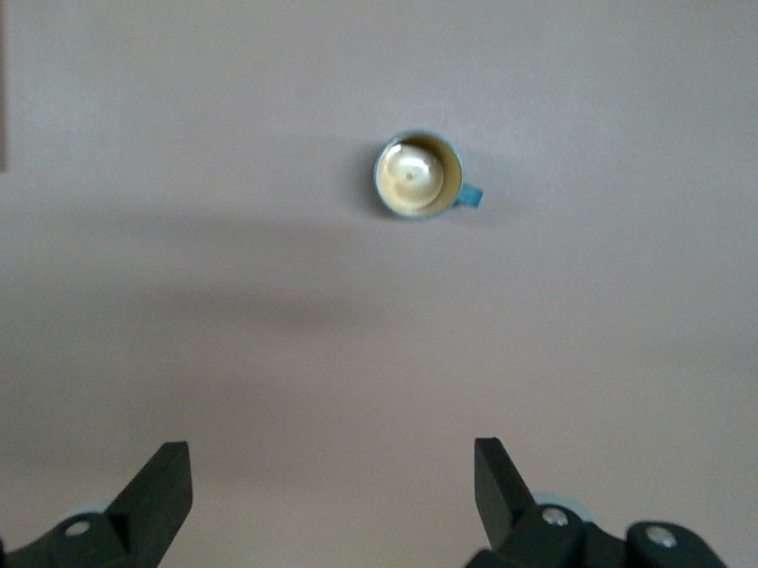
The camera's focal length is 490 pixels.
If the end effector travels 59 cm straight along where it's pointed, does it stop short of the cup at x=420, y=184?
No.

How do I reposition the tool tip sideways and up or down so it's aimed at the cup at x=420, y=184? Roughly is fine.
Right 7 cm, up 11 cm.

